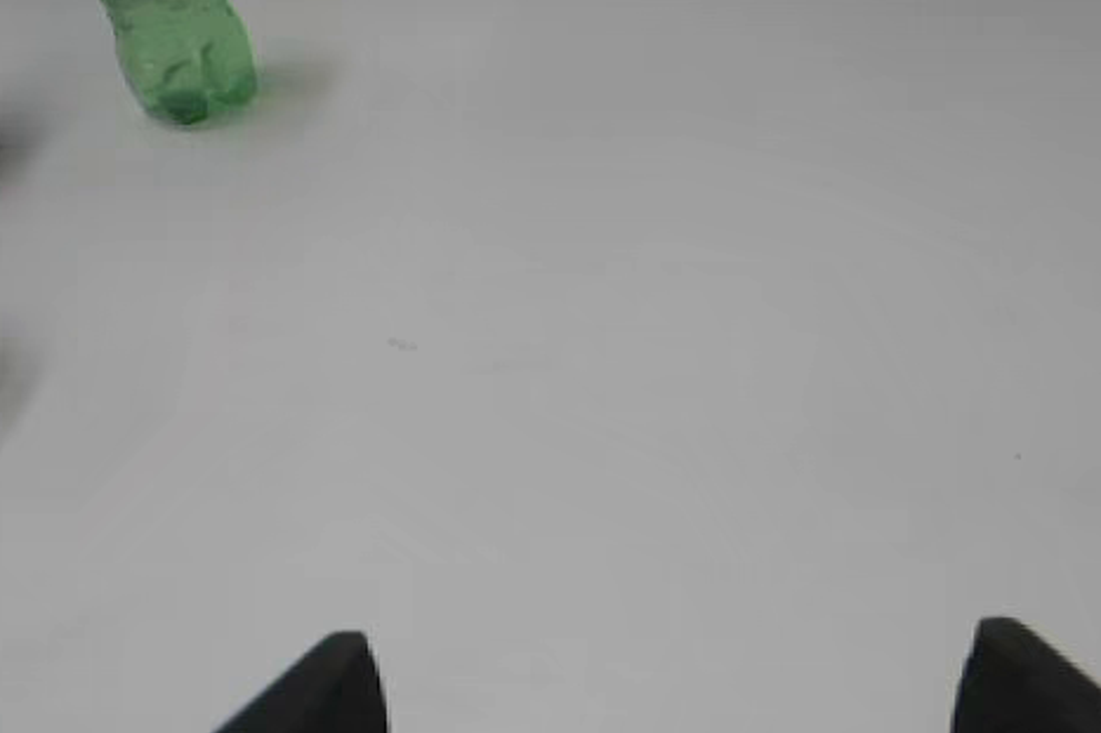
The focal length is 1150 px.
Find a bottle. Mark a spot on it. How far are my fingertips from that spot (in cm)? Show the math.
Where the fingertips would meet: pixel (675, 725), depth ≈ 12.1 cm
Bottle: pixel (180, 36), depth ≈ 51.9 cm
Forward = object depth − fingertip depth = 51.9 − 12.1 = 39.8 cm
Right of the fingertips ≈ -22.4 cm
Down from the fingertips ≈ -22.4 cm
Straight-line distance = √(forward² + right² + down²) = √(39.8² + (-22.4)² + (-22.4)²) = 50.9 cm
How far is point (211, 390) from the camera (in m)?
0.45
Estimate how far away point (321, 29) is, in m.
0.60
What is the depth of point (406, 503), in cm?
42.0
